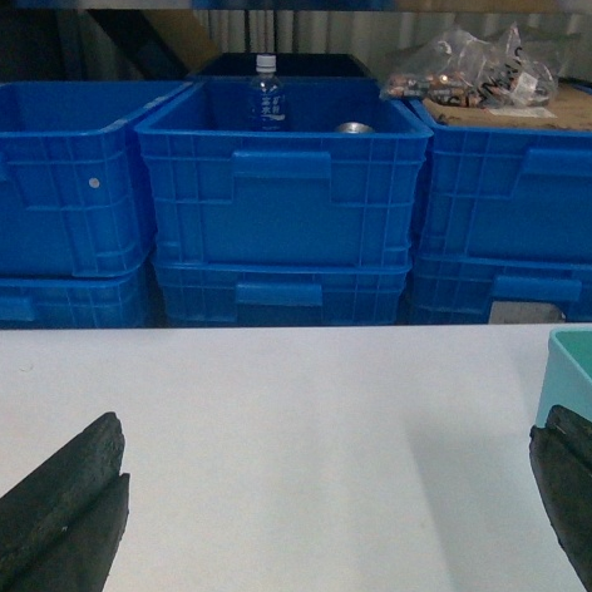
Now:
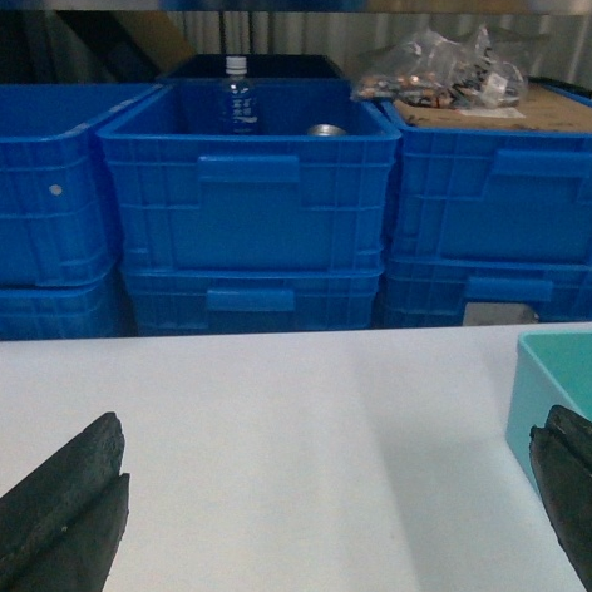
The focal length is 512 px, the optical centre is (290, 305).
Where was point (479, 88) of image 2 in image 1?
[509, 87]
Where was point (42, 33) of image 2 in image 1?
[74, 31]
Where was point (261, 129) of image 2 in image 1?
[289, 127]
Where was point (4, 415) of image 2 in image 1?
[42, 400]
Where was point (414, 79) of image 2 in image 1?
[443, 78]
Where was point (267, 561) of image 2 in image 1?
[299, 546]
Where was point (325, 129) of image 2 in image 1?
[354, 127]
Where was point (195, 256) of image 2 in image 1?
[225, 250]
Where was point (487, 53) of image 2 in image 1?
[517, 52]
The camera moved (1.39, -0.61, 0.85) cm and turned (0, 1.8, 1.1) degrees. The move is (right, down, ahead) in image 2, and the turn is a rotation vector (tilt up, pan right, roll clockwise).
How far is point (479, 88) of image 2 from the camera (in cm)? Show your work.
Match in image 1: (509, 87)
Lens distortion: small
Corrected for the turn = (509, 87) rotated by (0, -1.8, -1.1) degrees = (486, 86)
Parallax in x = 486 − 479 = 7 px, too small to triangulate
Depth ≈ 74.9 cm
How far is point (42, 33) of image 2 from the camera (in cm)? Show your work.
Match in image 1: (74, 31)
Lens distortion: small
Corrected for the turn = (74, 31) rotated by (0, -1.8, -1.1) degrees = (49, 32)
Parallax in x = 49 − 42 = 7 px, too small to triangulate
Depth ≈ 107.2 cm
